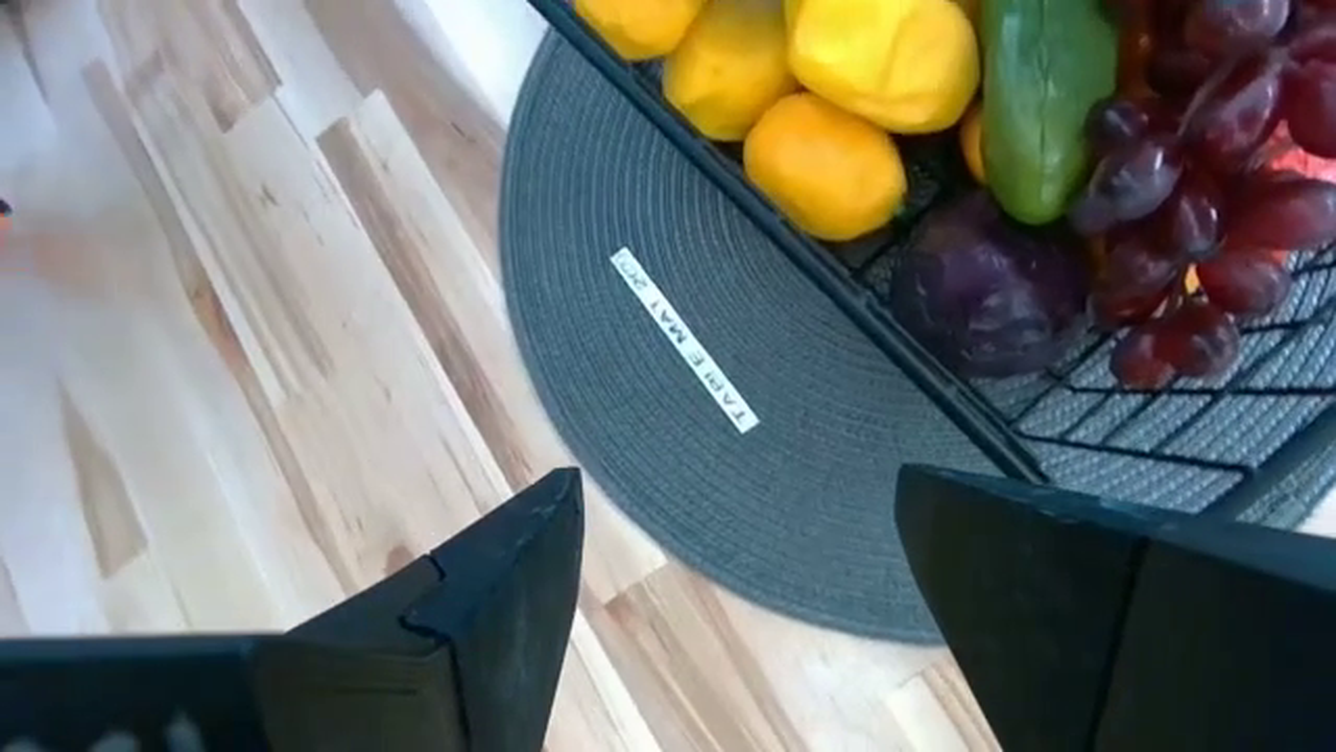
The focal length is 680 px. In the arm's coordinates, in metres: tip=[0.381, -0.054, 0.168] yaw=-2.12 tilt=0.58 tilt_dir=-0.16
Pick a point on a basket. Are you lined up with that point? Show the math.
Basket: pixel (1203, 448)
Going straight down, the gripper lands at: (812, 493)
Error right in the picture ~ 0.144 m
Error up in the picture ~ 0.017 m
Picture right, in the arm's axes = (cos(yaw), sin(yaw)) = (cos(-2.12), sin(-2.12)) = (-0.522, -0.853)
Picture up, in the arm's axes = (-sin(yaw), cos(yaw)) = (0.853, -0.522)
Move = error right * picture right + error up * picture up = 0.144 * (-0.522, -0.853) + 0.017 * (0.853, -0.522) = (-0.061, -0.132) m
New position = tip + move = (0.381, -0.054) + (-0.061, -0.132) = (0.320, -0.186) m
Length of the move = sqrt((-0.061)**2 + (-0.132)**2) = 0.145 m
Lined up (within 0.02 m)? 0.145 >= 0.02, so no
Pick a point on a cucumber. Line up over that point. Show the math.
Cucumber: pixel (1051, 38)
Going straight down, the gripper lands at: (812, 493)
Error right in the picture ~ 0.077 m
Error up in the picture ~ 0.128 m
Picture right, in the arm's axes = (cos(yaw), sin(yaw)) = (cos(-2.12), sin(-2.12)) = (-0.522, -0.853)
Picture up, in the arm's axes = (-sin(yaw), cos(yaw)) = (0.853, -0.522)
Move = error right * picture right + error up * picture up = 0.077 * (-0.522, -0.853) + 0.128 * (0.853, -0.522) = (0.069, -0.132) m
New position = tip + move = (0.381, -0.054) + (0.069, -0.132) = (0.450, -0.186) m
Length of the move = sqrt(0.069**2 + (-0.132)**2) = 0.149 m
Lined up before moving (within 0.02 m)? 0.149 >= 0.02, so no
